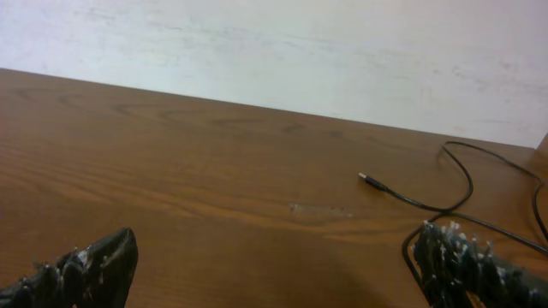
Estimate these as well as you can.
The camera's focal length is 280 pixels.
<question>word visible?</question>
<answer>no</answer>
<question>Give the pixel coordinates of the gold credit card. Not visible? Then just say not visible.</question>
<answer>not visible</answer>
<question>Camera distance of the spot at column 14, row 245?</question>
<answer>0.262 m</answer>
